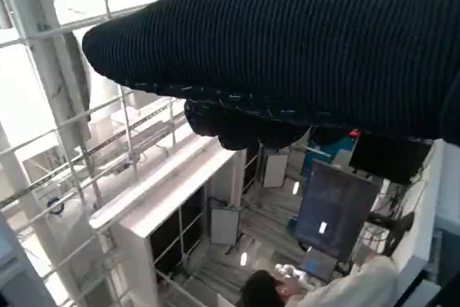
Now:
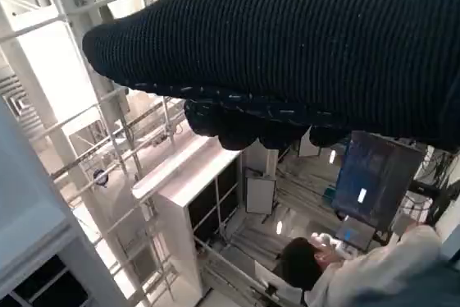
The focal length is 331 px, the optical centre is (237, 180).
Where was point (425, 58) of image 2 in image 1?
on the gripper
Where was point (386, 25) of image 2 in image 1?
on the gripper
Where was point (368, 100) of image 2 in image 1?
on the gripper
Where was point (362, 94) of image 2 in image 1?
on the gripper
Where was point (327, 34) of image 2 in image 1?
on the gripper
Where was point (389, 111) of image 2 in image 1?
on the gripper
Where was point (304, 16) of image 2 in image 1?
on the gripper
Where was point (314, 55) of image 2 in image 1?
on the gripper
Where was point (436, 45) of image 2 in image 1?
on the gripper
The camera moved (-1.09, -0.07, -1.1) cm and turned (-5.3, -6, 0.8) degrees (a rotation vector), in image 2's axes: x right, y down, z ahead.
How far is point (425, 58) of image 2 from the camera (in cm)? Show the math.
In image 1: it moves with the camera, so can't triangulate
Estimated depth ~ 5.4 cm
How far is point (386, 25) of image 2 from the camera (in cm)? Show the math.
In image 1: it moves with the camera, so can't triangulate
Estimated depth ~ 5.6 cm
